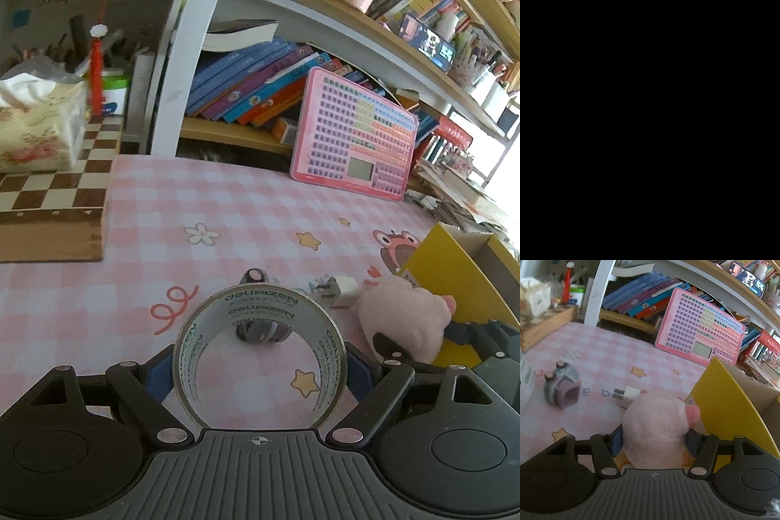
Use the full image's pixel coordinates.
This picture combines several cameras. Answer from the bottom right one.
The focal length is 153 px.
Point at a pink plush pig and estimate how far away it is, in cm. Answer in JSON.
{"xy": [658, 426], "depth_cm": 11.1}
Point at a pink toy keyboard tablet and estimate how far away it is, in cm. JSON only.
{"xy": [701, 331], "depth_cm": 45.7}
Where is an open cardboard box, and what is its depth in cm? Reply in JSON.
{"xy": [725, 398], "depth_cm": 16.0}
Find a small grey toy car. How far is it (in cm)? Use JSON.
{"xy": [561, 386], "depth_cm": 16.4}
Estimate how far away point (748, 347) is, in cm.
57.4
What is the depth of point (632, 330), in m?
0.509
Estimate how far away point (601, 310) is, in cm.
44.3
